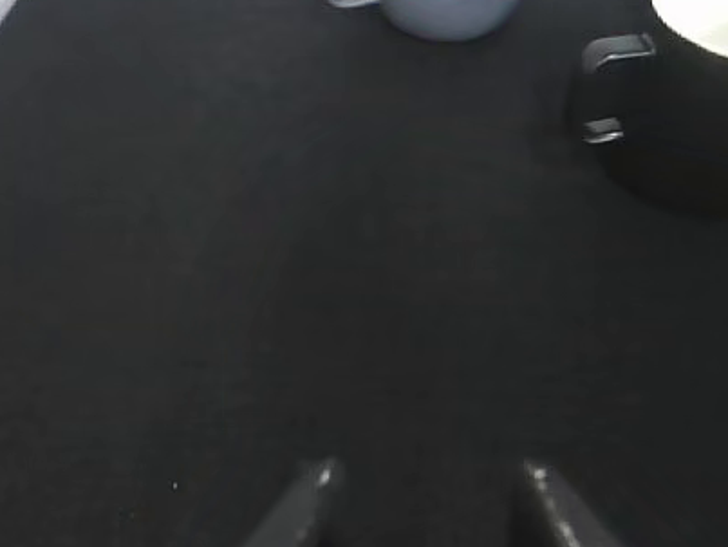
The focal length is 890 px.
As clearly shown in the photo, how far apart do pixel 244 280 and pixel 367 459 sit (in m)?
0.10

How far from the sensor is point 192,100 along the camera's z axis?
46.5cm

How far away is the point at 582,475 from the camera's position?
1.032 ft

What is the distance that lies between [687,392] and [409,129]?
7.62 inches

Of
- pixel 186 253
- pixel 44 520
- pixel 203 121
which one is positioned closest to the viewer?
pixel 44 520

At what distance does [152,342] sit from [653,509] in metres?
0.20

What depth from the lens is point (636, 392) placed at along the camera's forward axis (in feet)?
1.11

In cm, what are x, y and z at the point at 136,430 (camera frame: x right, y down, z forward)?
(-8.2, 5.7, 32.7)

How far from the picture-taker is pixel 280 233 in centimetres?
39.9

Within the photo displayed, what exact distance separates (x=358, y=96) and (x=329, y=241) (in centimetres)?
10.9

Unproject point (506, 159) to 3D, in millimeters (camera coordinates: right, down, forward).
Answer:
(70, -56, 436)

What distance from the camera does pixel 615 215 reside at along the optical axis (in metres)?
0.41

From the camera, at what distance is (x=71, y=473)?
315 millimetres

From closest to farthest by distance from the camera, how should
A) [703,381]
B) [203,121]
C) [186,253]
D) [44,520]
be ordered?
[44,520] → [703,381] → [186,253] → [203,121]

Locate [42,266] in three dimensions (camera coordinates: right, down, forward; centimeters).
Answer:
(-13.5, -0.3, 38.3)

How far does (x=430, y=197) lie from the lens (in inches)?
16.40

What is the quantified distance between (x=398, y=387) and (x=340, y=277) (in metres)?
0.06

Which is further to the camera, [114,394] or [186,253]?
[186,253]

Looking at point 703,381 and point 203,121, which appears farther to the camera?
point 203,121

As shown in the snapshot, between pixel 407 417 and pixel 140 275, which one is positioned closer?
pixel 407 417

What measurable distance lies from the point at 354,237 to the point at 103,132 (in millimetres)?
142

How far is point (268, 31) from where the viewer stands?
51.2 centimetres

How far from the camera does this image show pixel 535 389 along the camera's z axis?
0.34 metres
